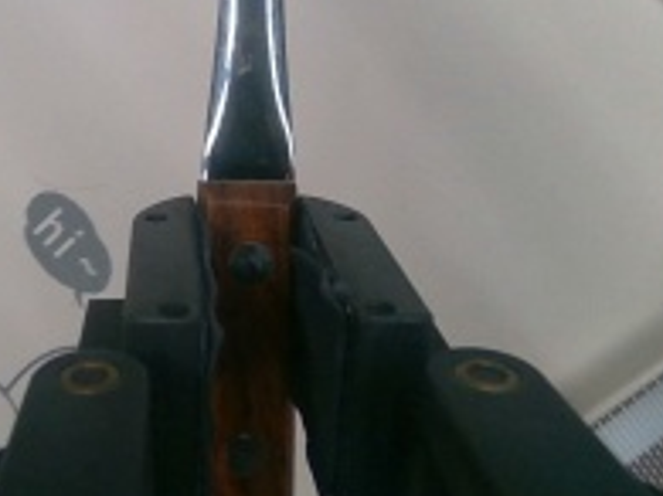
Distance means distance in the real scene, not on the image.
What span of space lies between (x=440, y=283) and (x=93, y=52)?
118 millimetres

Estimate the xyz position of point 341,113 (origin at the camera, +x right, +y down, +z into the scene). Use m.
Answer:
(0.002, -0.038, 0.212)

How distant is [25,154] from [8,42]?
35mm

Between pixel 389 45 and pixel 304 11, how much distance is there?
0.026 meters

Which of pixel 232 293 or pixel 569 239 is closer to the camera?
pixel 232 293

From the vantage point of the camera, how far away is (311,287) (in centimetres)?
8.4

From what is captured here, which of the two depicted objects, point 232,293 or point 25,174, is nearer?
point 232,293

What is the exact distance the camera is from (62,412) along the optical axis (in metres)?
0.061

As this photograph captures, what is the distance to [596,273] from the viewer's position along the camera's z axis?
215 millimetres

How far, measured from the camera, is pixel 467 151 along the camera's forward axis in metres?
0.215

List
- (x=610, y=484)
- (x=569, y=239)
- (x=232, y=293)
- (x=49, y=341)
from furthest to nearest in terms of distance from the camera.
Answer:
(x=569, y=239), (x=49, y=341), (x=232, y=293), (x=610, y=484)

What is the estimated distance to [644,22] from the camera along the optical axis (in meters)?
0.224

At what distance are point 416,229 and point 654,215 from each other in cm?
6.3

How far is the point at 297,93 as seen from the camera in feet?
0.692

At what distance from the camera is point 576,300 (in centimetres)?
21.4

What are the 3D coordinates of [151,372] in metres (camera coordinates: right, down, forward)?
(-0.018, 0.012, 0.072)

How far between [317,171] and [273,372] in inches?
4.92

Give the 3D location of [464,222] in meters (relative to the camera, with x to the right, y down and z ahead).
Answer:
(0.035, -0.007, 0.213)

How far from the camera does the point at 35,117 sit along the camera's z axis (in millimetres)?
201

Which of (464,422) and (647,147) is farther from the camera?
(647,147)

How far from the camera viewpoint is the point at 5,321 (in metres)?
0.194

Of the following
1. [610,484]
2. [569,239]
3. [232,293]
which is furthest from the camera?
[569,239]
